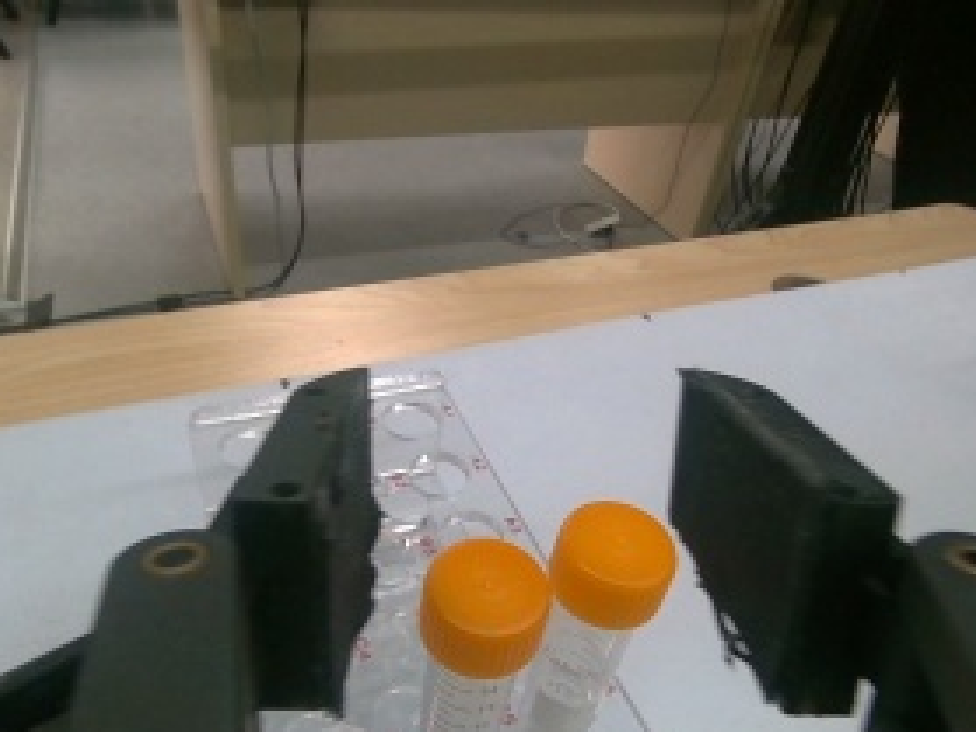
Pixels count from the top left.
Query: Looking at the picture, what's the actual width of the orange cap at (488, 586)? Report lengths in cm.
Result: 2.0 cm.
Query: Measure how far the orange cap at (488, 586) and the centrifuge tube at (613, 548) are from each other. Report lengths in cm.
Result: 2.5 cm.
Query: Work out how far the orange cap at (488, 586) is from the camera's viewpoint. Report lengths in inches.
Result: 4.8 in.
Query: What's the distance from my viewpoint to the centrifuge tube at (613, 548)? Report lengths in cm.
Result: 13.1 cm.
